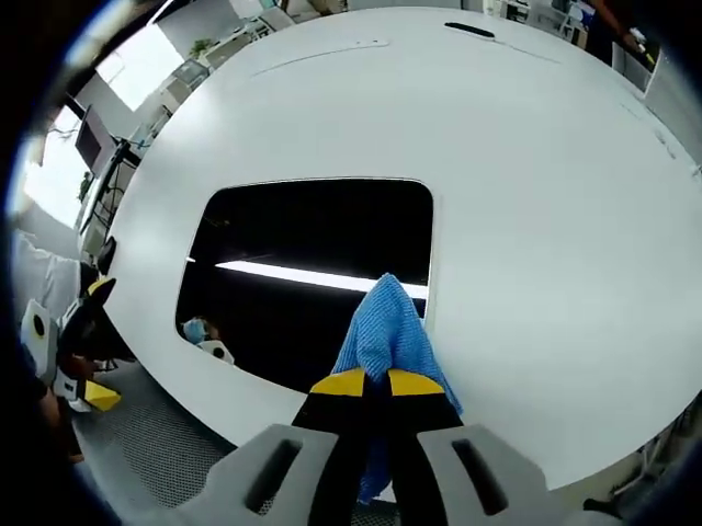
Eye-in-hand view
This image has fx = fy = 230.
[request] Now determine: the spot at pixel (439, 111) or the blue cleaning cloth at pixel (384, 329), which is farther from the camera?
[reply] The spot at pixel (439, 111).
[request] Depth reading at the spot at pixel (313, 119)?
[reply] About 20.7 cm.
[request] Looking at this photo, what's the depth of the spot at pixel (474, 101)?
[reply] About 18.0 cm.
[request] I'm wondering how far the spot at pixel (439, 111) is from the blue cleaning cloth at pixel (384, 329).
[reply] About 20.8 cm.
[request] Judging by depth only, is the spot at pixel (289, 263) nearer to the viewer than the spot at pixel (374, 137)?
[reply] Yes.
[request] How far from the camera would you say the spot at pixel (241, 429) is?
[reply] About 13.3 cm.
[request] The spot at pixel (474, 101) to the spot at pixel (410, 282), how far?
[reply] About 21.2 cm.
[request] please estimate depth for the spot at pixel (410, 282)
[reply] About 13.8 cm.
